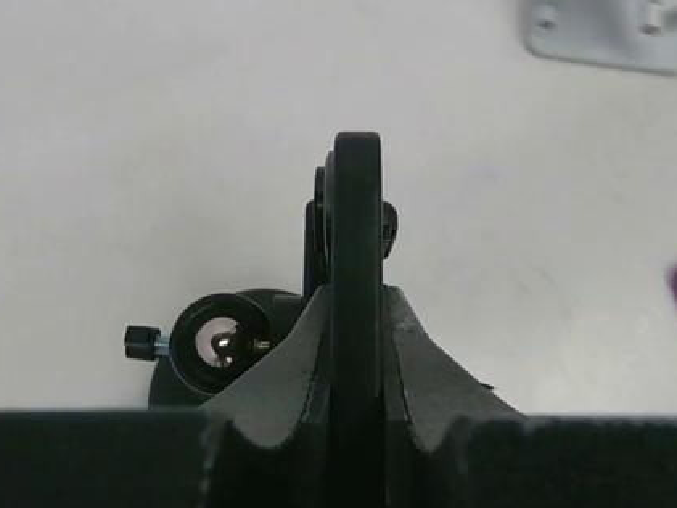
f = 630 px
**Question:** Which one is more in the foreground, the point at (272, 28) or the point at (476, 360)?
**Answer:** the point at (476, 360)

**Question:** Can you tell how far the point at (383, 7) is from the camera, in centimeters?
**Answer:** roughly 39.3 centimetres

**Question:** Range to the point at (24, 385), in centimeters?
**Answer:** roughly 32.8 centimetres

**Question:** Depth of the point at (153, 294) from the viewer, in centimeters?
**Answer:** roughly 34.1 centimetres

**Question:** What's the distance from my viewpoint to the point at (77, 299), in centimeters?
**Answer:** roughly 34.0 centimetres

**Question:** Straight-line distance, the point at (153, 294) to the point at (476, 360), in centimeters?
**Answer:** roughly 17.5 centimetres

**Question:** Quick one: depth of the point at (24, 315), in centimeters?
**Answer:** roughly 33.7 centimetres

